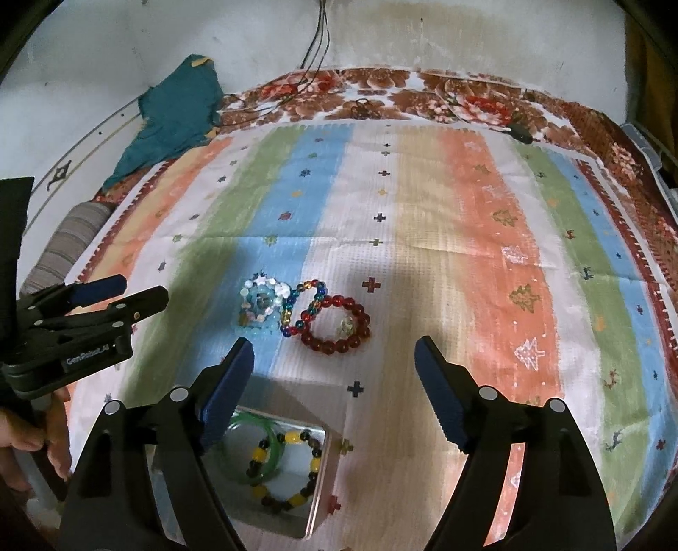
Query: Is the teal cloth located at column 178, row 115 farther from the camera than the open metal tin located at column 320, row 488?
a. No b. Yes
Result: b
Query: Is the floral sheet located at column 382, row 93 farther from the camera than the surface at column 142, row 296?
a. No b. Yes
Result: b
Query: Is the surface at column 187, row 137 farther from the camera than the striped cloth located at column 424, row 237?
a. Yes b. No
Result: a
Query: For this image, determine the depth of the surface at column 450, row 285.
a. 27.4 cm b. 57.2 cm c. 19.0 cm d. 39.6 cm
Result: a
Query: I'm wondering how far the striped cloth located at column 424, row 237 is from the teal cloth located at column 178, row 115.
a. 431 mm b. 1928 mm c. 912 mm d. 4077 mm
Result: c
